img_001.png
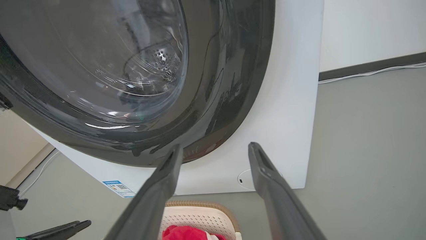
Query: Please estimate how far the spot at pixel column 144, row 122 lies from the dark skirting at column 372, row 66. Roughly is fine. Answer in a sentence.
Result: The distance from the spot at pixel column 144, row 122 to the dark skirting at column 372, row 66 is 997 mm.
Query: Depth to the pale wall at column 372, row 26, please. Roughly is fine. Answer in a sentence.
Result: The depth at the pale wall at column 372, row 26 is 630 mm.
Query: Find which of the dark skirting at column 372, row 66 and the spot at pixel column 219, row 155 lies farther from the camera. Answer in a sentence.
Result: Of the dark skirting at column 372, row 66 and the spot at pixel column 219, row 155, the one sitting further away is the dark skirting at column 372, row 66.
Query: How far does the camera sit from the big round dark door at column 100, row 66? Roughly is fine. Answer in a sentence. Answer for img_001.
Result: The big round dark door at column 100, row 66 has a depth from the camera of 287 mm.
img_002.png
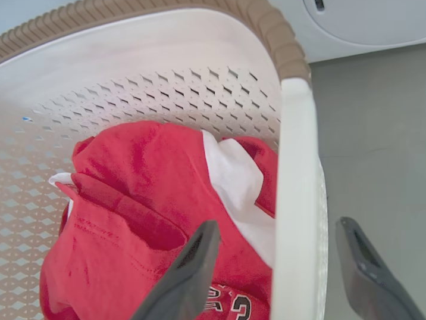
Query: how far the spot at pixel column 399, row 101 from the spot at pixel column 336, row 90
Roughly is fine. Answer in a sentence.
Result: The distance separating the spot at pixel column 399, row 101 and the spot at pixel column 336, row 90 is roughly 52 mm.
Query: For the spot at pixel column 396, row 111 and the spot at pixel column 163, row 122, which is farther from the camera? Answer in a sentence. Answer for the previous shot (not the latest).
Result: Of the pair the spot at pixel column 396, row 111 and the spot at pixel column 163, row 122, the one farther out is the spot at pixel column 396, row 111.
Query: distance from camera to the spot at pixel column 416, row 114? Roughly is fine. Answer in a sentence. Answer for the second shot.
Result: Along the camera's viewing axis, the spot at pixel column 416, row 114 is 207 mm out.
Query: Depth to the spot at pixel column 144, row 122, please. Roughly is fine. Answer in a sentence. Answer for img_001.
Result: The range from the camera to the spot at pixel column 144, row 122 is 302 mm.
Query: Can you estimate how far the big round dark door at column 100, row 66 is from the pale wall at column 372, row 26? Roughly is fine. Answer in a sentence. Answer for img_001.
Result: The segment joining the pale wall at column 372, row 26 and the big round dark door at column 100, row 66 has a length of 975 mm.
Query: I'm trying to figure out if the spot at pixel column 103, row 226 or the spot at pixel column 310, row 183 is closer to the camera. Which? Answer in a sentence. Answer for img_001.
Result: Of the two, the spot at pixel column 103, row 226 and the spot at pixel column 310, row 183, the one nearest the camera is the spot at pixel column 310, row 183.
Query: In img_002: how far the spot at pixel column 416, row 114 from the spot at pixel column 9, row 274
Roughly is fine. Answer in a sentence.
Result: In the real scene, the spot at pixel column 416, row 114 and the spot at pixel column 9, row 274 are separated by 354 mm, point to point.
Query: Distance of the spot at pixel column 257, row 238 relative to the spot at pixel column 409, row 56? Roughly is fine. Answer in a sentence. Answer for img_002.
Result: A straight line from the spot at pixel column 409, row 56 to the spot at pixel column 257, row 238 would be 194 mm long.
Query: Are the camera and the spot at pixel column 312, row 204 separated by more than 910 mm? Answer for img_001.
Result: No
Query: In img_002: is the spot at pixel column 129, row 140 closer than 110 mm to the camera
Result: No
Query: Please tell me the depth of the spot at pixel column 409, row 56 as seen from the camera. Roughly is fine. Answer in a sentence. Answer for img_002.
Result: The camera sees the spot at pixel column 409, row 56 at a depth of 223 mm.
